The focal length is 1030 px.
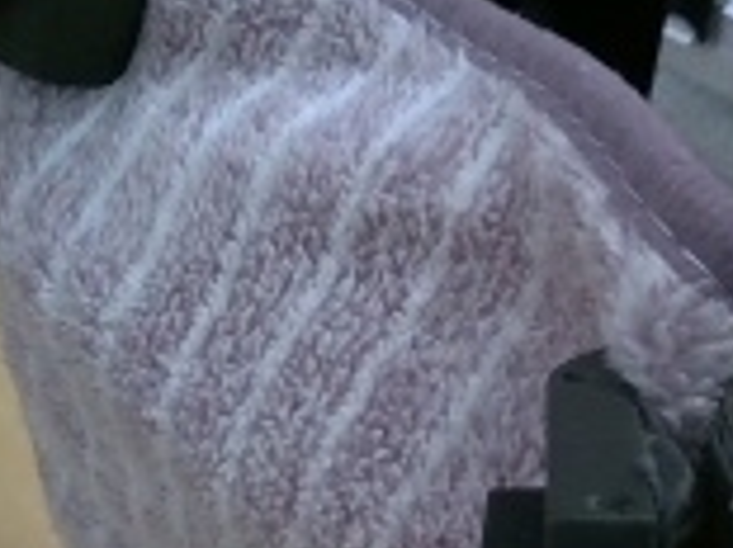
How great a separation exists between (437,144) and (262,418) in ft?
0.141

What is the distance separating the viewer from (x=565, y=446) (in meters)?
0.084

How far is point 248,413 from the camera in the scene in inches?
5.50

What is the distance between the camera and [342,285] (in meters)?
0.132

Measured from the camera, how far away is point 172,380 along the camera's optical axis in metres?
0.149

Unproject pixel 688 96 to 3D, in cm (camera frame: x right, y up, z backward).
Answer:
(56.6, 31.4, -177.3)

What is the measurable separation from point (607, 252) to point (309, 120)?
0.052m

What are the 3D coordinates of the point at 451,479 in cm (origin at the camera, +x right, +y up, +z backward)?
(1.0, -2.3, -11.6)

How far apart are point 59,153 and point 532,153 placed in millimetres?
84

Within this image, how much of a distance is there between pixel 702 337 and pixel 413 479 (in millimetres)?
41

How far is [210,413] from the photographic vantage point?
0.473 ft

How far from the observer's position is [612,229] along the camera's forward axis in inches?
3.97

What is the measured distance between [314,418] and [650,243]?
0.170 ft

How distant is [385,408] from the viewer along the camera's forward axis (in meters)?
0.125

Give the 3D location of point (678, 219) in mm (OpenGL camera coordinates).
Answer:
(32, 6, -101)

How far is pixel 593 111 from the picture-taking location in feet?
0.367

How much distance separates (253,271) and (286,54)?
0.097 ft

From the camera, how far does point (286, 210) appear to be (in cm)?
13.8
